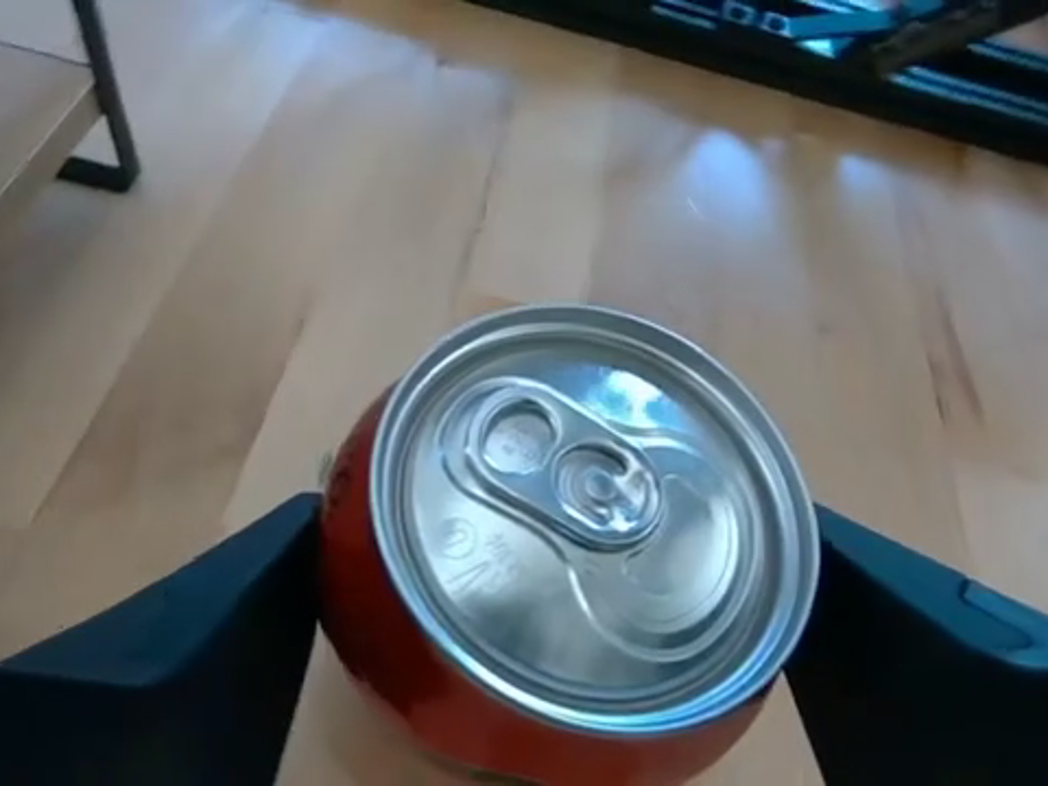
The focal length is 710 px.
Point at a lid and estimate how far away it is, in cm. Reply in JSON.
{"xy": [594, 520], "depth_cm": 8.2}
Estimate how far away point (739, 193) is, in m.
0.313
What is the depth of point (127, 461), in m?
0.204
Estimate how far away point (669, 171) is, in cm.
31.3
